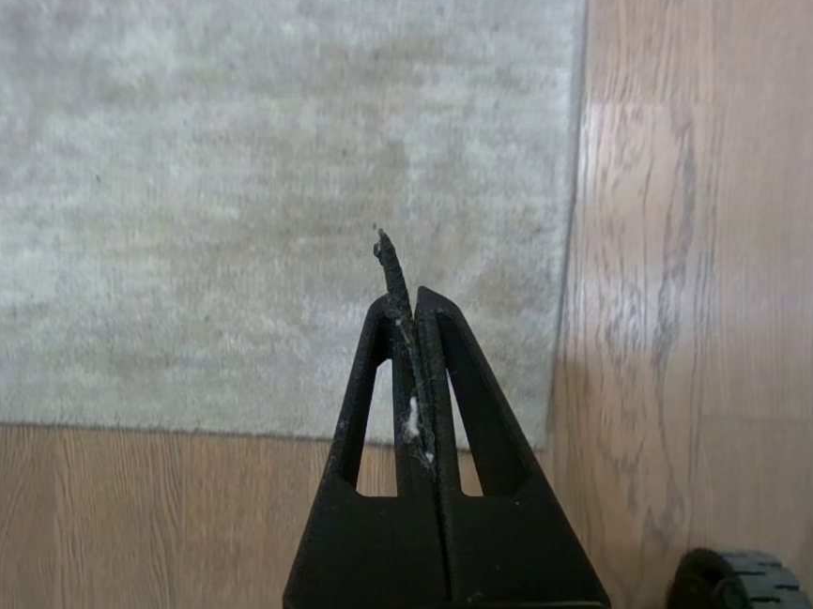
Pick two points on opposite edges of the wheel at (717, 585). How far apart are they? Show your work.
Real size ≈ 10.8 cm
Endpoints: (672, 585), (798, 587)
Apparent size = √((798 - 672)² + (587 - 585)²) = 126 px
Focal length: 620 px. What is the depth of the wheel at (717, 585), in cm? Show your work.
Depth = focal length × real size / apparent size = 620 × 10.8 / 126 = 53.1 cm
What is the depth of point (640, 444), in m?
0.59
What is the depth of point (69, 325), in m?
0.58
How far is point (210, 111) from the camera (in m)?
0.56
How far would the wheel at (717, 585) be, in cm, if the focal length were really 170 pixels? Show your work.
Depth = focal length × real size / apparent size = 170 × 10.8 / 126 = 14.6 cm
